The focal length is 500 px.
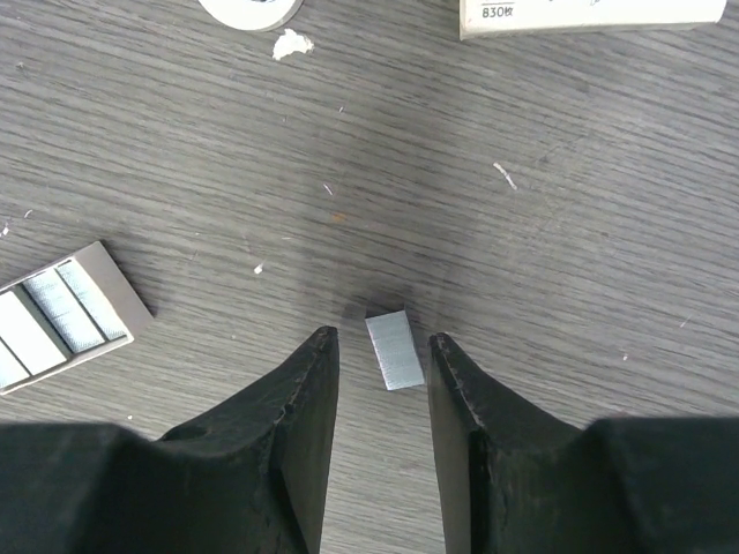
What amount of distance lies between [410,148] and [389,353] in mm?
62

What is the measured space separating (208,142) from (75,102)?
3.7 centimetres

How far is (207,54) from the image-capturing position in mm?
129

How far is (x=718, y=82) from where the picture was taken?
0.394ft

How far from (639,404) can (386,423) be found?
0.084m

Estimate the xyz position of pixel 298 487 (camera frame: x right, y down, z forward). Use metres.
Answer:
(-0.012, 0.035, 0.082)

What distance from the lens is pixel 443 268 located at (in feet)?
0.479

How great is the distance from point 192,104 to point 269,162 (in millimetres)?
25

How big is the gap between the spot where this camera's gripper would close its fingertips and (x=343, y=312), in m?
0.016

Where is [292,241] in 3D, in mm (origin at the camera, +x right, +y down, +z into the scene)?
(-22, -10, 147)

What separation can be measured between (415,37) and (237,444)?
0.103m

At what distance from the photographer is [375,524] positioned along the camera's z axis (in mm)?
189

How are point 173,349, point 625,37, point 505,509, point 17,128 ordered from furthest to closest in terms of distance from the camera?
1. point 173,349
2. point 17,128
3. point 625,37
4. point 505,509

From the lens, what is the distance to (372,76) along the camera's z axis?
12.7 centimetres

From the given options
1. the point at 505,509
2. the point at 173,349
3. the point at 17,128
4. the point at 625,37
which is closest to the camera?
the point at 505,509

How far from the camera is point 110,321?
0.503 feet

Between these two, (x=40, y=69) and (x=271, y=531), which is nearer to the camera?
(x=271, y=531)

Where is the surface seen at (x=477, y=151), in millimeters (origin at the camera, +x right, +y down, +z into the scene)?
(29, -33, 132)

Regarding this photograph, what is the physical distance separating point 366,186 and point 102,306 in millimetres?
87

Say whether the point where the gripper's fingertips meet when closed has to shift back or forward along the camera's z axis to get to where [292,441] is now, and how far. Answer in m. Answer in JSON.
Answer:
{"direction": "back", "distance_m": 0.071}

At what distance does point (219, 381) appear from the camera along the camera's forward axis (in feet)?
0.555

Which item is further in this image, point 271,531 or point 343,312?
point 343,312

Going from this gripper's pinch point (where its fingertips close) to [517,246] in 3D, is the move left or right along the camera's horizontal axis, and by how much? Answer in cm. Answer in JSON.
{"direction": "right", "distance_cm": 3.9}

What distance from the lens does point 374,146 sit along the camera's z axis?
134 mm

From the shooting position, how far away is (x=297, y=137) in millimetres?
135

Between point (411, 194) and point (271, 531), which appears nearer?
point (271, 531)

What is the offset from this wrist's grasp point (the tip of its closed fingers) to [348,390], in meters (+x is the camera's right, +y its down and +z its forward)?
(-0.011, 0.018, 0.017)
